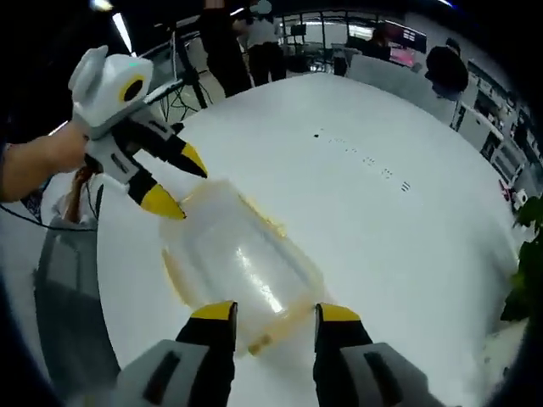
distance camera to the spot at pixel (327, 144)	0.330m
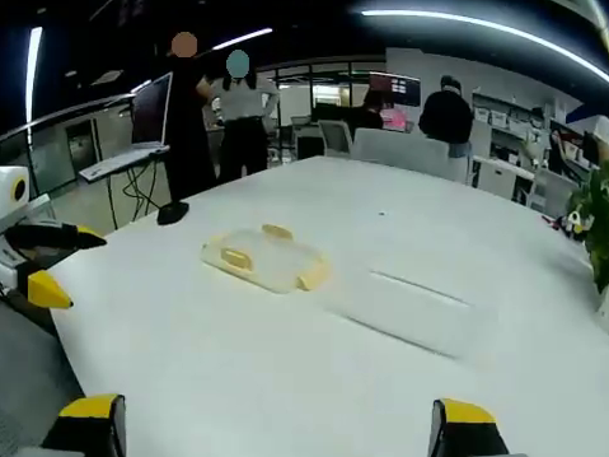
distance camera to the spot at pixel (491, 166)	2.048m
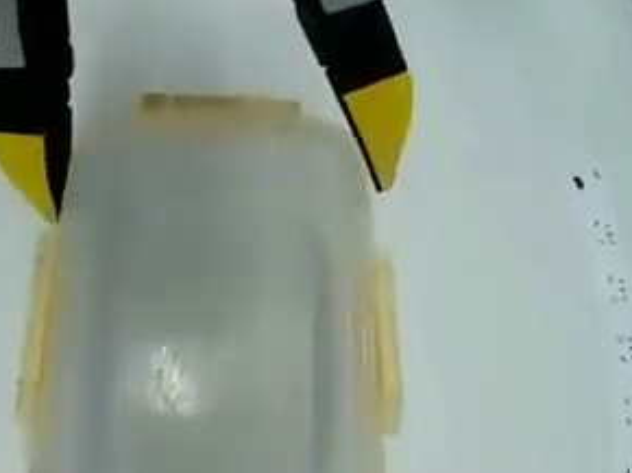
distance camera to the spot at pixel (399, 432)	0.204m
